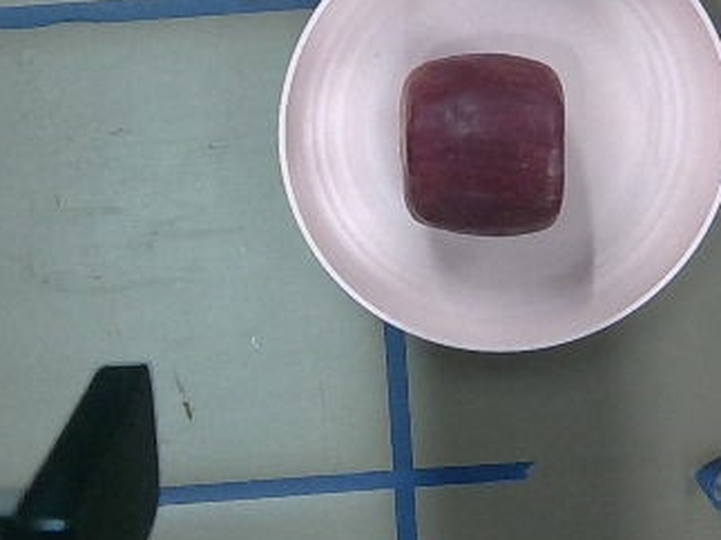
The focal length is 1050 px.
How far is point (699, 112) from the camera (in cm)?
45.4
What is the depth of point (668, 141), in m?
0.466
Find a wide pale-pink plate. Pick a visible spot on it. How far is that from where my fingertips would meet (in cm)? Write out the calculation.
Where the fingertips would meet: at (466, 390), depth: about 15.9 cm
Wide pale-pink plate: at (652, 143), depth: about 46.9 cm
Forward = object depth - fingertip depth = 46.9 - 15.9 = 31.0 cm
Right of the fingertips: about 10.6 cm
Down from the fingertips: about -3.5 cm
Distance = sqrt(forward^2 + right^2 + down^2) = sqrt(31.0^2 + 10.6^2 + (-3.5)^2) = 32.9 cm
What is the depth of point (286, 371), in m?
0.495
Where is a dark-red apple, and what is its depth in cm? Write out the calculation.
Pixel: (485, 143)
Opposite edges: (483, 54), (483, 235)
Size in the image = 235 - 54 = 181 px
Real size: about 7.1 cm
Distance = focal length * real size / size in the image = 1050 * 7.1 / 181 = 41.2 cm
